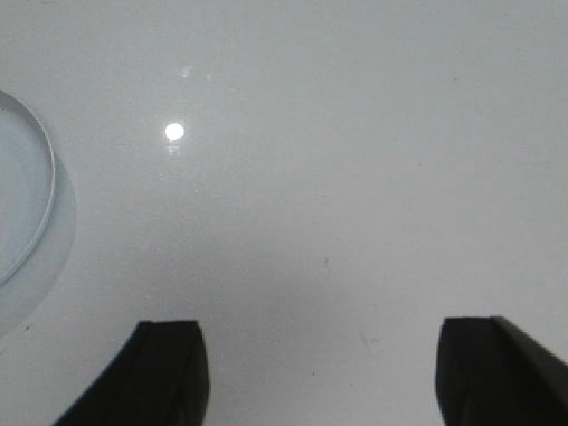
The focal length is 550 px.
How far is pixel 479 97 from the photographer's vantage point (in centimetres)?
43.1

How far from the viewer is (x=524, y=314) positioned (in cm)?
36.7

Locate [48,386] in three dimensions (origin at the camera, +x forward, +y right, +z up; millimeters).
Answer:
(354, -147, -108)

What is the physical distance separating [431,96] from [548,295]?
0.17 metres

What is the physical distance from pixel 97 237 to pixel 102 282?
0.107 feet

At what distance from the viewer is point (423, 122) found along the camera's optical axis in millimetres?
423

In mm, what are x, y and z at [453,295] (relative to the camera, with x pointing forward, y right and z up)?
(372, 116, -56)

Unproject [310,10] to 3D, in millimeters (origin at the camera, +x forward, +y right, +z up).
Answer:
(465, 22, 170)

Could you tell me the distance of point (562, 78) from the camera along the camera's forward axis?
17.20 inches

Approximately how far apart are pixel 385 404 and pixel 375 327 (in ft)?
0.16

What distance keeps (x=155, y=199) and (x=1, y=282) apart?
11.2 centimetres

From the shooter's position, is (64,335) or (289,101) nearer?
(64,335)

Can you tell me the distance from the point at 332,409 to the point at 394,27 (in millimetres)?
306

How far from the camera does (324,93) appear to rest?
433 mm

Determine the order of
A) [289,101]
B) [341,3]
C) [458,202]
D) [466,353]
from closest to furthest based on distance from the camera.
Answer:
1. [466,353]
2. [458,202]
3. [289,101]
4. [341,3]

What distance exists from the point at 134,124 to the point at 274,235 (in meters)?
0.14

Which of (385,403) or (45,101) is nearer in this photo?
(385,403)

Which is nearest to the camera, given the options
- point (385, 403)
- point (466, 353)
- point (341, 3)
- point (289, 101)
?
point (466, 353)

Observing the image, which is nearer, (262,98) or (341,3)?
(262,98)

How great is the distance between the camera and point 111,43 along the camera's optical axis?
45.3cm

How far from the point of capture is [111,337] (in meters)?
0.36

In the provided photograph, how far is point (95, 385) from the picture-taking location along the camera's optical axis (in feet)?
0.30

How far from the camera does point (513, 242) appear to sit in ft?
1.26
